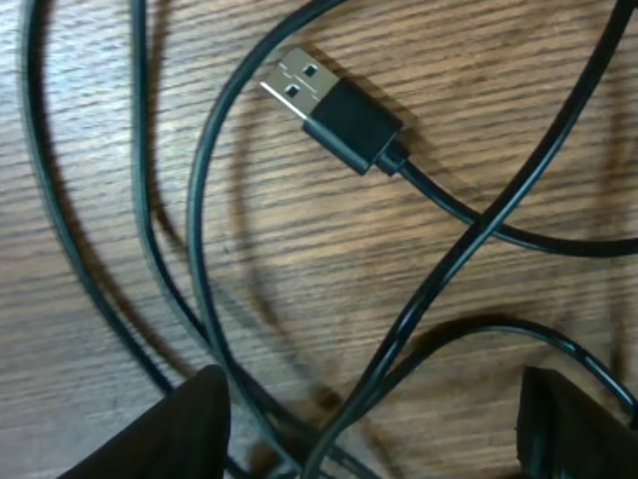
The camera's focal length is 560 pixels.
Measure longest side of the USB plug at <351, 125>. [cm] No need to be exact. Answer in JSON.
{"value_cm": 4}
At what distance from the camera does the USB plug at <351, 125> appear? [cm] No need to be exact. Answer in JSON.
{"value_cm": 12}
